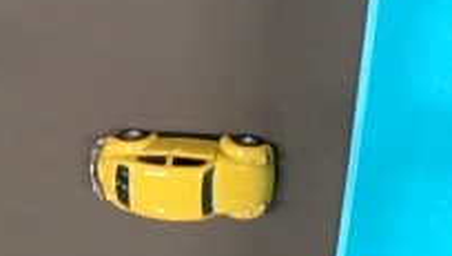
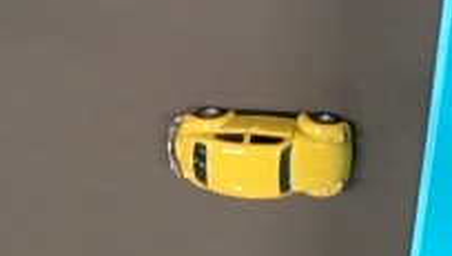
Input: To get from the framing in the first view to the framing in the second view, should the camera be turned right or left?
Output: left
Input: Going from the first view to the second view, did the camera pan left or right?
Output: left
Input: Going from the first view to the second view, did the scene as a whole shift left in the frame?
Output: no
